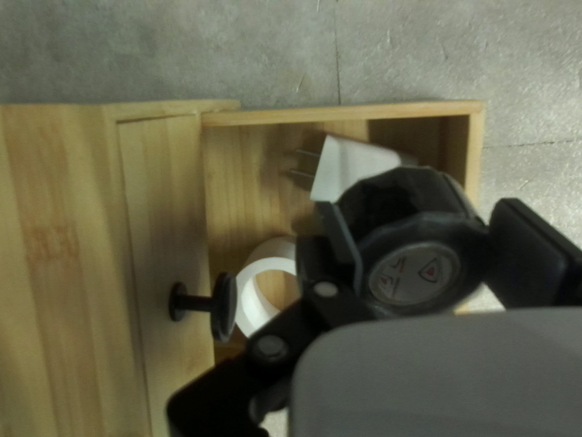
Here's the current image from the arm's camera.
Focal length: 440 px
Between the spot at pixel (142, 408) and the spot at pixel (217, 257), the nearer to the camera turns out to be the spot at pixel (142, 408).
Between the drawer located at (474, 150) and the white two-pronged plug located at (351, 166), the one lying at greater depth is the white two-pronged plug.
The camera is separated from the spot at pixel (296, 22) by 268 mm.
